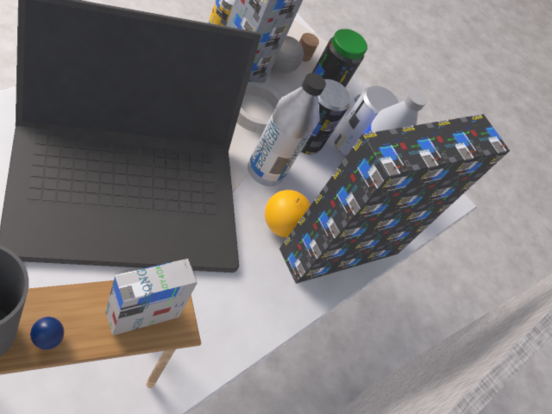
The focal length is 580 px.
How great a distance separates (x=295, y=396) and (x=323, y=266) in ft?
2.36

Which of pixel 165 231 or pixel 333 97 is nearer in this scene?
pixel 165 231

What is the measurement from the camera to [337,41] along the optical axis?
100.8 cm

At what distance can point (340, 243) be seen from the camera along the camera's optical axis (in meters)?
0.78

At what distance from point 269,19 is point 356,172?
35.3 cm

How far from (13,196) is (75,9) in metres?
0.26

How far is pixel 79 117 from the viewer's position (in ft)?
2.75

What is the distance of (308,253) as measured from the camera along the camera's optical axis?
2.663 feet

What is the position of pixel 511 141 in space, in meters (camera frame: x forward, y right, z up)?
(2.298, 0.905, 0.250)

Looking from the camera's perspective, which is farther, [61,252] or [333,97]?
[333,97]

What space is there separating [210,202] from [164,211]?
7.4 cm

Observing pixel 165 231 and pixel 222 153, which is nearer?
pixel 165 231

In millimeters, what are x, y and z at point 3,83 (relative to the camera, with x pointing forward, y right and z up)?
(1644, -785, 357)

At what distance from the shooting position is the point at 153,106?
85.5cm

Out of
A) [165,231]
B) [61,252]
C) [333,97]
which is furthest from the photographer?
[333,97]

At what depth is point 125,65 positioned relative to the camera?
806mm

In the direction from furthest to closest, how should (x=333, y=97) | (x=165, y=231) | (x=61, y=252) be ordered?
(x=333, y=97) → (x=165, y=231) → (x=61, y=252)

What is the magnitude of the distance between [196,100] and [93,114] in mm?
152

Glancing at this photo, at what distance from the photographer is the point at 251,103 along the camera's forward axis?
3.363 feet

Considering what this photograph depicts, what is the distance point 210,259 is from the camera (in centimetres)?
81.7

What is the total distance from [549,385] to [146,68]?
1513 mm

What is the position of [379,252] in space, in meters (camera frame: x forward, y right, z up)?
(0.899, 0.158, -0.069)

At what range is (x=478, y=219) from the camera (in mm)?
2004
